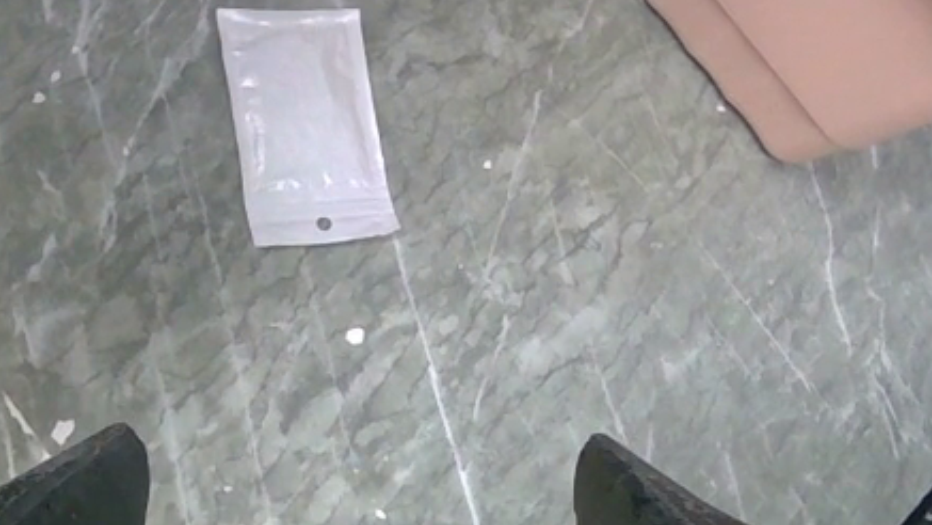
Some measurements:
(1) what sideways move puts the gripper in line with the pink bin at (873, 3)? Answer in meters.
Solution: Probably 0.183 meters right.
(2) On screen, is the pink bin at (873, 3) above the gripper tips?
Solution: Yes.
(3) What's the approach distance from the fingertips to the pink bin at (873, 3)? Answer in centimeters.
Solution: Approx. 23.5 centimeters.
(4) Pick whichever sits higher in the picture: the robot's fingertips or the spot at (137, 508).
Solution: In the picture, the robot's fingertips appear higher than the spot at (137, 508).
